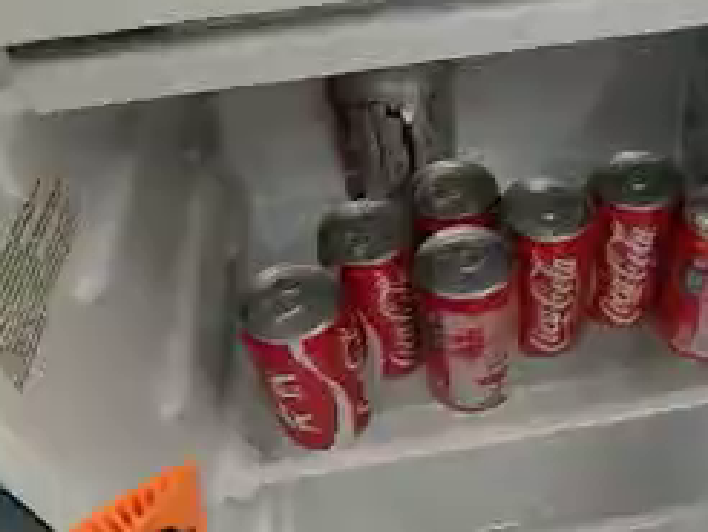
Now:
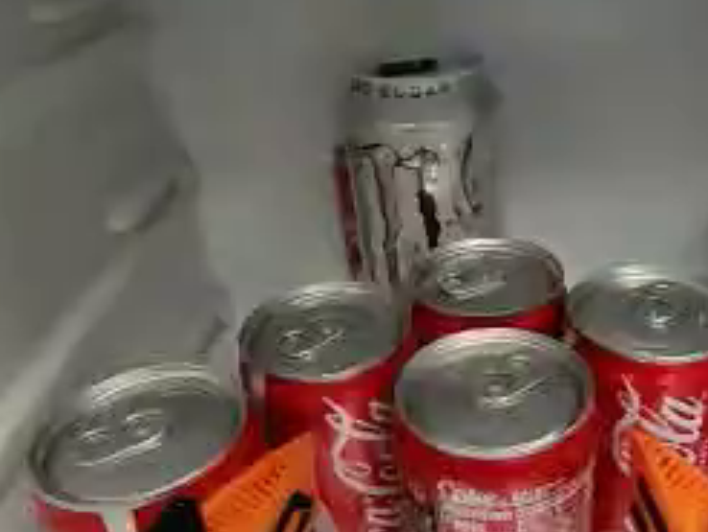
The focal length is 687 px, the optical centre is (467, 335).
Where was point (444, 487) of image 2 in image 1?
[445, 314]
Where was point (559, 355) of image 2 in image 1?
[498, 239]
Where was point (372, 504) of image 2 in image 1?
[399, 326]
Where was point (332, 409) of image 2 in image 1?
[378, 278]
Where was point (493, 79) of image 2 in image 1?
hidden
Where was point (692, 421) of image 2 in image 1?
[570, 269]
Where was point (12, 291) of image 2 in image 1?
[169, 221]
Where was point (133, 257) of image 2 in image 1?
[204, 177]
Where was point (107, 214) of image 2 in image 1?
[188, 152]
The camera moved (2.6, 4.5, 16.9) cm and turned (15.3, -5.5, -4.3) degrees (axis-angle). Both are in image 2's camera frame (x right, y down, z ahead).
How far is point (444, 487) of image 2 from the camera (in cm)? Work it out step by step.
Match in image 1: (445, 314)
Lens distortion: small
Corrected for the turn = (445, 314) rotated by (-15.3, 5.5, 4.3) degrees = (506, 502)
Parallax in x = 506 - 444 = 62 px
Pixels from centre = 506 - 467 = 39 px
Depth = (focal length * move right - pixels from centre * move ahead) / parallax = (687 * 2.6 - 39 * 16.9) / 62 = (1786.2 - 659.1) / 62 = 1127.1 / 62 = 18.2 cm
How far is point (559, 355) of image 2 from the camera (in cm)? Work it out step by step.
Match in image 1: (498, 239)
Lens distortion: small
Corrected for the turn = (498, 239) rotated by (-15.3, 5.5, 4.3) degrees = (565, 429)
Parallax in y = 429 - 355 = 74 px
Pixels from centre = 429 - 335 = 94 px
Depth = (focal length * move down - pixels from centre * move ahead) / parallax = (687 * 4.5 - 94 * 16.9) / 74 = (3091.5 - 1588.6) / 74 = 1502.9 / 74 = 20.3 cm
